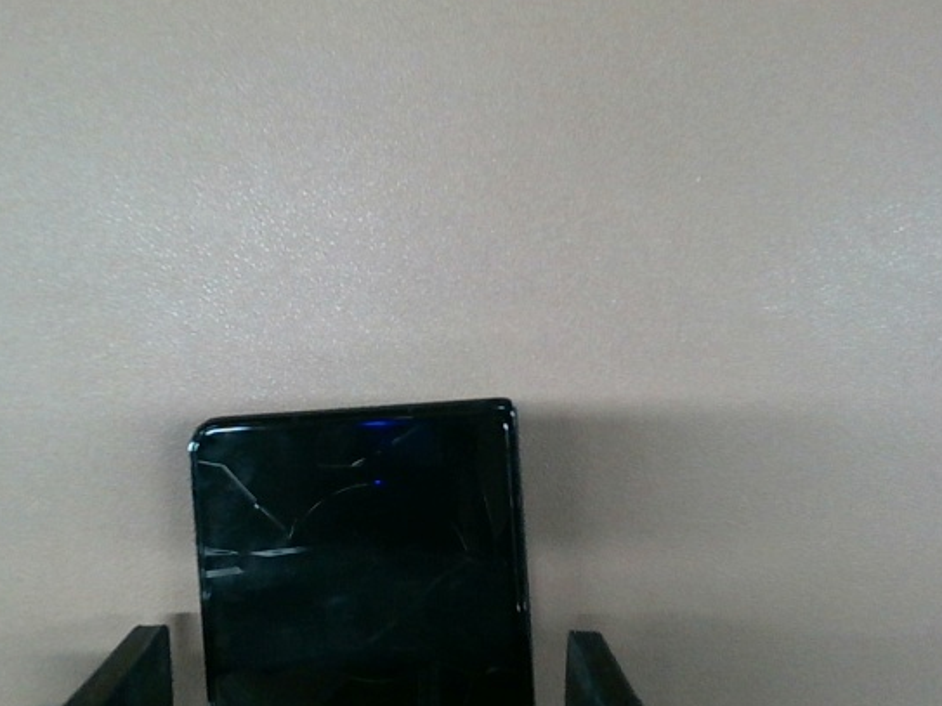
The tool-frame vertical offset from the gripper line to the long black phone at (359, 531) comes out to 3.5 centimeters up.
